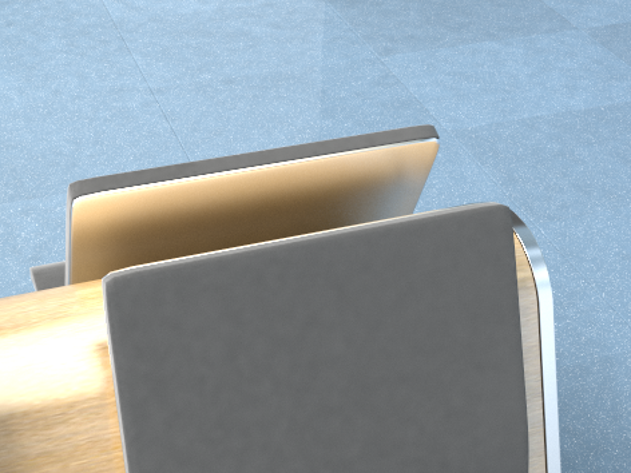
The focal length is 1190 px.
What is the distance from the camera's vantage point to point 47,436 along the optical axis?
134 centimetres

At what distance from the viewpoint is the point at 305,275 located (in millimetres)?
1340

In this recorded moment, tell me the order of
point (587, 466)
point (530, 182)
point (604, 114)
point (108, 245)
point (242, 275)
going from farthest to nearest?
1. point (604, 114)
2. point (530, 182)
3. point (587, 466)
4. point (108, 245)
5. point (242, 275)

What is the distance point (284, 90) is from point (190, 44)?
0.42 meters

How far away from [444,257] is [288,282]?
19 centimetres

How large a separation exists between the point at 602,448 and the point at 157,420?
1.29 meters

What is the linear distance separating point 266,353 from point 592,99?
2439mm

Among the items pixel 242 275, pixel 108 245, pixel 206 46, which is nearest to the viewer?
pixel 242 275

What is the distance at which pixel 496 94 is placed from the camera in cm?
355

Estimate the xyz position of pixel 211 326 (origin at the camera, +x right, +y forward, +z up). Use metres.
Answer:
(-0.11, 1.31, -0.10)

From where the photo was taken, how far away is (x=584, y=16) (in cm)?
405

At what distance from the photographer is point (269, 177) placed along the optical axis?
150 cm

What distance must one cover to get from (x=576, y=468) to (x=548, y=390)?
80 cm

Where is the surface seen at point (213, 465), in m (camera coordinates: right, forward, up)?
(-0.11, 1.35, -0.25)

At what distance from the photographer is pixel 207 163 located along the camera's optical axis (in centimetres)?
147

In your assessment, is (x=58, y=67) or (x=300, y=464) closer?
(x=300, y=464)

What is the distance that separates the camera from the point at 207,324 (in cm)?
131

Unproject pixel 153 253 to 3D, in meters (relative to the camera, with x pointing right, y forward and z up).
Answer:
(-0.21, 1.56, -0.02)

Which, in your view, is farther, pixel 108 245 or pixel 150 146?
pixel 150 146

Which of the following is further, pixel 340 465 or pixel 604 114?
pixel 604 114

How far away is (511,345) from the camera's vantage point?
145 cm

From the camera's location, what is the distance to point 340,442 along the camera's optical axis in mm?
1397

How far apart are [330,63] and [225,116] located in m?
0.48
